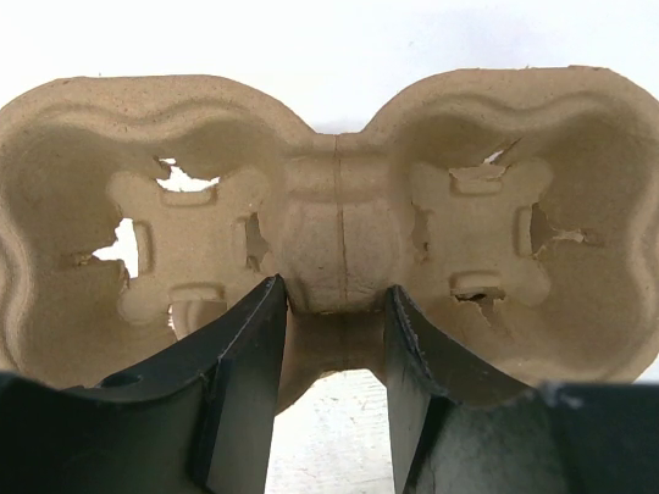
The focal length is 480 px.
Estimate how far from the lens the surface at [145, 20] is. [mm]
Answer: I'd estimate 297 mm.
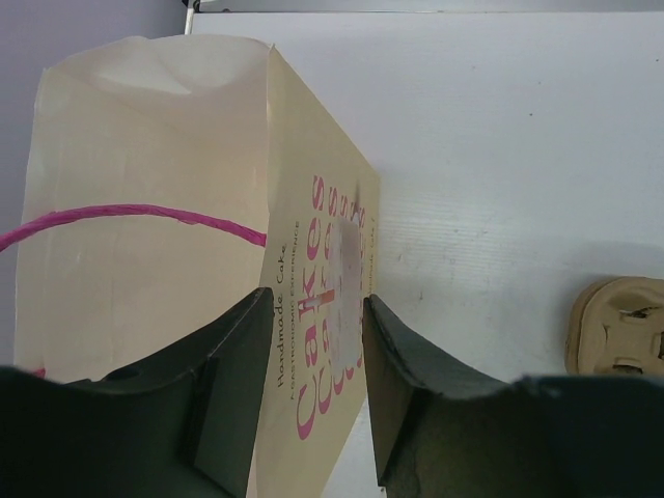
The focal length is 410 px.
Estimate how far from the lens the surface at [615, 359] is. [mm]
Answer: I'd estimate 341 mm.
